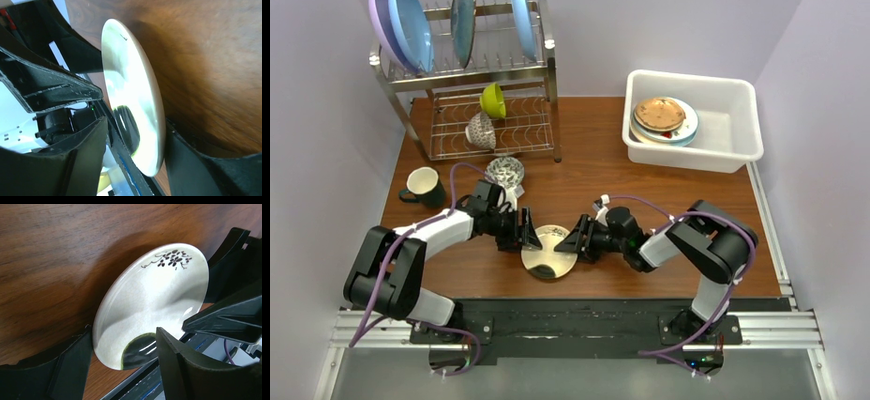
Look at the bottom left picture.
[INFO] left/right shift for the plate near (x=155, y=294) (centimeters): 3.2 to the right
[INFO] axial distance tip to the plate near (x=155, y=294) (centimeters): 4.2
